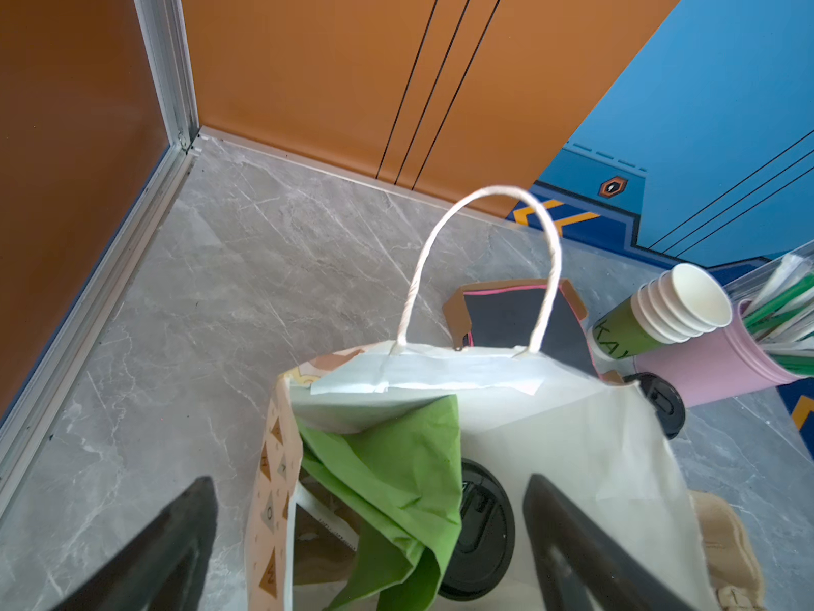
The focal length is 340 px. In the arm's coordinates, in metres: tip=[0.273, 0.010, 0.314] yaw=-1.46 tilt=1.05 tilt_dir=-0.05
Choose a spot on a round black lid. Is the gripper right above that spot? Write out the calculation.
Round black lid: pixel (485, 533)
Going straight down, the gripper lands at: (292, 518)
Offset right in the image ≈ 0.132 m
Offset up in the image ≈ -0.013 m
Image right, in the arm's axes = (cos(yaw), sin(yaw)) = (cos(-1.46), sin(-1.46)) = (0.111, -0.994)
Image up, in the arm's axes = (-sin(yaw), cos(yaw)) = (0.994, 0.111)
Move = offset right · image right + offset up · image up = 0.132 · (0.111, -0.994) + (-0.013) · (0.994, 0.111) = (0.002, -0.133) m
Target = tip + move = (0.273, 0.010) + (0.002, -0.133) = (0.275, -0.123) m
Distance to move = √(0.002² + (-0.133)²) = 0.133 m
Lined up (within 0.02 m)? 0.133 ≥ 0.02, so no
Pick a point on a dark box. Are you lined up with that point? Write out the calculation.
Dark box: pixel (514, 317)
Going straight down, the gripper lands at: (292, 518)
Offset right in the image ≈ 0.282 m
Offset up in the image ≈ 0.230 m
Image right, in the arm's axes = (cos(yaw), sin(yaw)) = (cos(-1.46), sin(-1.46)) = (0.111, -0.994)
Image up, in the arm's axes = (-sin(yaw), cos(yaw)) = (0.994, 0.111)
Move = offset right · image right + offset up · image up = 0.282 · (0.111, -0.994) + 0.230 · (0.994, 0.111) = (0.260, -0.255) m
Target = tip + move = (0.273, 0.010) + (0.260, -0.255) = (0.533, -0.245) m
Distance to move = √(0.260² + (-0.255)²) = 0.364 m
Lined up (within 0.02 m)? 0.364 ≥ 0.02, so no
